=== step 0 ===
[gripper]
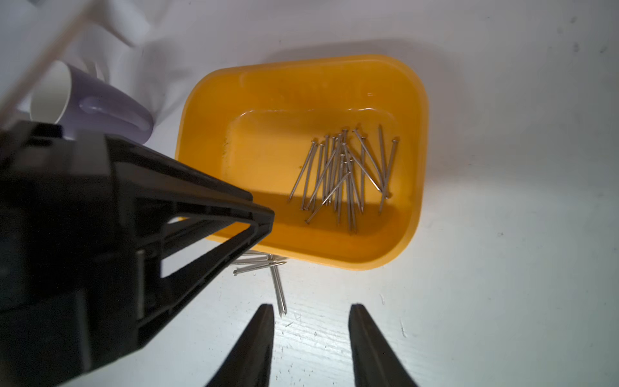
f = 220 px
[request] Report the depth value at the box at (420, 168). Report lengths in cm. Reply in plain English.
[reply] Maybe 16.1cm.
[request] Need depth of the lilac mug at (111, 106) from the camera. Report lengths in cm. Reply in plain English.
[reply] Estimated at 27.0cm.
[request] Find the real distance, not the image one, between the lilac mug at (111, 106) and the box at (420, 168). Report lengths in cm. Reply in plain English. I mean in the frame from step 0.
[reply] Just about 35.7cm.
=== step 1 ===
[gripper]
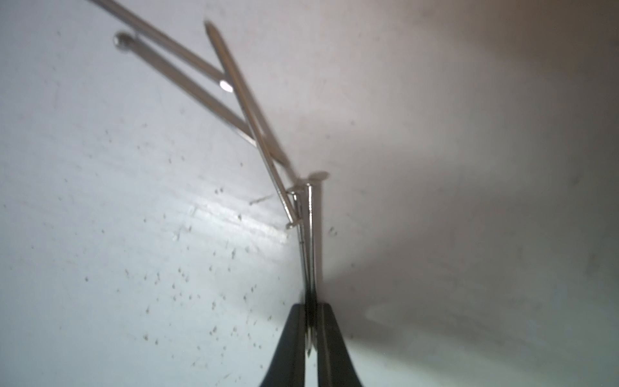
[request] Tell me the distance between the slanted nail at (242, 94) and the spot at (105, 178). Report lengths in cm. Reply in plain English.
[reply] Best guess: 7.3cm.
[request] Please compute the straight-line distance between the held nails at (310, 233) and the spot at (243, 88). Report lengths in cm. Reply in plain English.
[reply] Straight line: 5.7cm.
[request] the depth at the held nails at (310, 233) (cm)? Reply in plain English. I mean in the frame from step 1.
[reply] That's 8.7cm.
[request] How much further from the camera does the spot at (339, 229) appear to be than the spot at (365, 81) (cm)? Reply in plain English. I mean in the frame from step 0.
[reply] About 3.2cm.
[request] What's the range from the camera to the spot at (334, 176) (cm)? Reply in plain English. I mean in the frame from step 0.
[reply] Roughly 24.0cm from the viewpoint.
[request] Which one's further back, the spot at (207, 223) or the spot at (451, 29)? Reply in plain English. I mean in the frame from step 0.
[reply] Farther: the spot at (451, 29)
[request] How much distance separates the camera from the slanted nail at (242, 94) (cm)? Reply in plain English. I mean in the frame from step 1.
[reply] I'd estimate 7.9cm.
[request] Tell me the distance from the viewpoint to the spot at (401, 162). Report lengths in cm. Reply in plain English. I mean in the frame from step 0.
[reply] About 22.2cm from the camera.
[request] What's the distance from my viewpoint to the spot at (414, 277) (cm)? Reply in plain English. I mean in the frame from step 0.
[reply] It's about 21.2cm away.
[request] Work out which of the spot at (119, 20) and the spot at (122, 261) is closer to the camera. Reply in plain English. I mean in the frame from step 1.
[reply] Going with the spot at (119, 20).
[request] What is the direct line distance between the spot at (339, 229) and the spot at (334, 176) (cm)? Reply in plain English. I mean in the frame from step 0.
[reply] Close to 5.4cm.
